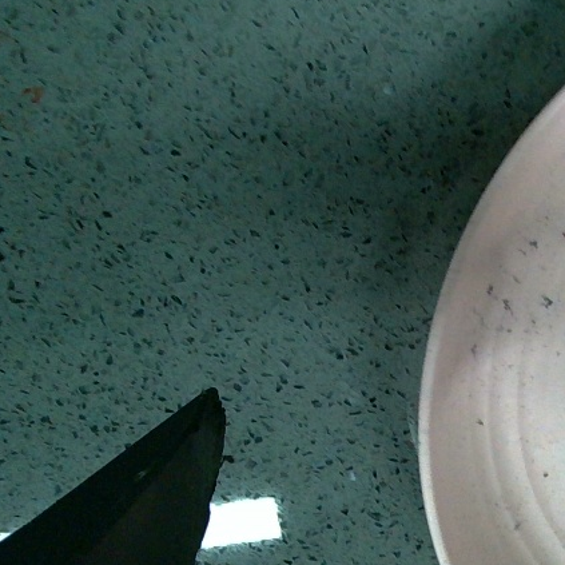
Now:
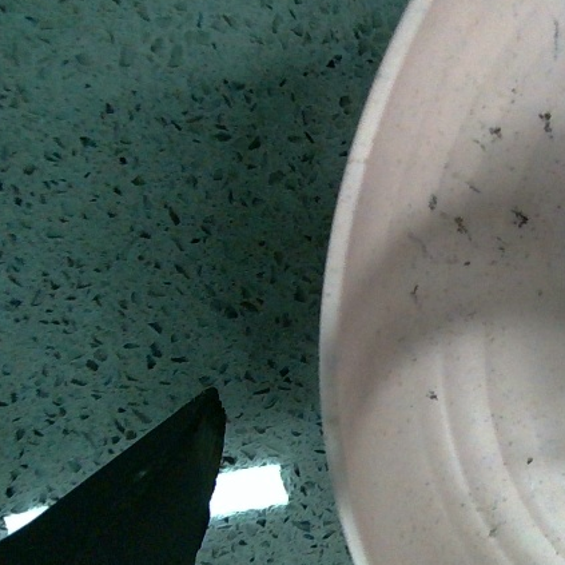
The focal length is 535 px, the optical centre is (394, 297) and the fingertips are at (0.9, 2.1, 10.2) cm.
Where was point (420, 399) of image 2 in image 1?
[472, 424]
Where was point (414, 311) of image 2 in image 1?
[472, 362]
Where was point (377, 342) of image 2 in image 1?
[447, 381]
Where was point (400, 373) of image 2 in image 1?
[460, 404]
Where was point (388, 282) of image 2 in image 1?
[458, 343]
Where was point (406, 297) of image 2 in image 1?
[468, 351]
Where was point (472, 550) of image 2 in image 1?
[501, 539]
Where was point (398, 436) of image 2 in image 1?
[457, 448]
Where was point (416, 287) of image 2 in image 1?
[474, 346]
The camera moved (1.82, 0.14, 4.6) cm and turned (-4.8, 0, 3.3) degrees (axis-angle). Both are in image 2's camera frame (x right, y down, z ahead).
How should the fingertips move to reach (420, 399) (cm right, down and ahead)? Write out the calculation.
In image 1: (472, 424)
Lens distortion: small
With the camera's turn undone = (472, 424) rotated by (4.8, 0, -3.3) degrees = (477, 373)
Shift in x = 477 − 420 = 57 px
Pixels from centre = 477 − 394 = 83 px
Depth = (focal length × move right − pixels from centre × move ahead) / shift = (535 × 1.82 − 83 × 4.6) / 57 = (973.7 − 381.8) / 57 = 591.9 / 57 = 10.4 cm
Right of the camera = (x − centre x) × depth / focal length = (420 − 394) × 10.4 / 535 = 0.5 cm
Down from the camera = (y − centre y) × depth / focal length = (399 − 297) × 10.4 / 535 = 2.0 cm
From the fingertips = (right, down, depth) − fingertips = (0.5, 2.0, 10.4) − (0.9, 2.1, 10.2) = (-0.4, -0.1, 0.2) cm
Between the fingers? yes
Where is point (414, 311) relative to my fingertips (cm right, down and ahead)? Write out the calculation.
In image 1: (472, 362)
Lens distortion: small
With the camera's turn undone = (472, 362) rotated by (4.8, 0, -3.3) degrees = (474, 312)
Shift in x = 474 − 414 = 60 px
Pixels from centre = 474 − 394 = 80 px
Depth = (focal length × move right − pixels from centre × move ahead) / shift = (535 × 1.82 − 80 × 4.6) / 60 = (973.7 − 368) / 60 = 605.7 / 60 = 10.1 cm
Right of the camera = (x − centre x) × depth / focal length = (414 − 394) × 10.1 / 535 = 0.4 cm
Down from the camera = (y − centre y) × depth / focal length = (311 − 297) × 10.1 / 535 = 0.3 cm
From the fingertips = (right, down, depth) − fingertips = (0.4, 0.3, 10.1) − (0.9, 2.1, 10.2) = (-0.5, -1.8, -0.1) cm
Between the fingers? maybe
